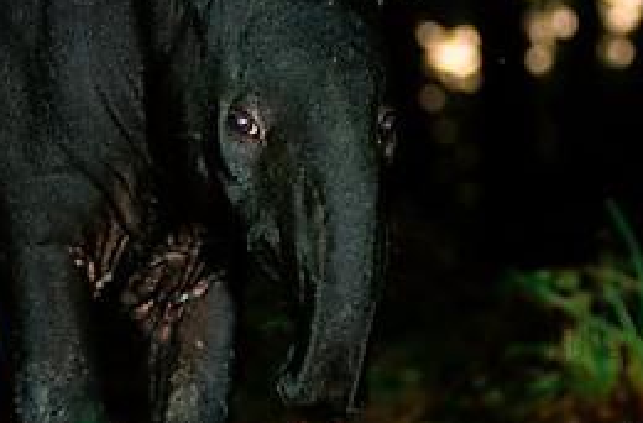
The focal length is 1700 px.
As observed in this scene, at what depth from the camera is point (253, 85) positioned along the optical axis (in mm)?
3341

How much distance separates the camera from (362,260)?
314 cm

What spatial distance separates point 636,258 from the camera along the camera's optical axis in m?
5.76

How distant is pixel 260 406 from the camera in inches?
261

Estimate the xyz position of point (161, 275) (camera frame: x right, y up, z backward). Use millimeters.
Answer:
(-383, -155, -4073)

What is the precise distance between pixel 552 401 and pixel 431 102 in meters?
12.2

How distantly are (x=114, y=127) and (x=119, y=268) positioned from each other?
1.20 ft

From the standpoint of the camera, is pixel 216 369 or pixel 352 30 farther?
pixel 216 369

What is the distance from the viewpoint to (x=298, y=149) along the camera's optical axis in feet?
10.6

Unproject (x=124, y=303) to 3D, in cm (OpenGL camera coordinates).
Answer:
(-47, -22, -408)

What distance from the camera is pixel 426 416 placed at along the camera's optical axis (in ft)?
22.2

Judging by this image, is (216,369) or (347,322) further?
(216,369)

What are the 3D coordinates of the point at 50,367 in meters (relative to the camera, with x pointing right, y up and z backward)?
(-0.58, -0.33, -3.60)

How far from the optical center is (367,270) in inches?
124

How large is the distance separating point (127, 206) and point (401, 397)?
3.67 m

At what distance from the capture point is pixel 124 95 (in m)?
3.67

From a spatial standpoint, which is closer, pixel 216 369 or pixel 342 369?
pixel 342 369

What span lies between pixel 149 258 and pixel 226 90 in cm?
70

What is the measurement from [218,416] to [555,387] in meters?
2.50

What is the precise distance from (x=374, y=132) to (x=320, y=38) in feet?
0.71

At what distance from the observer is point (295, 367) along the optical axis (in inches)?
123
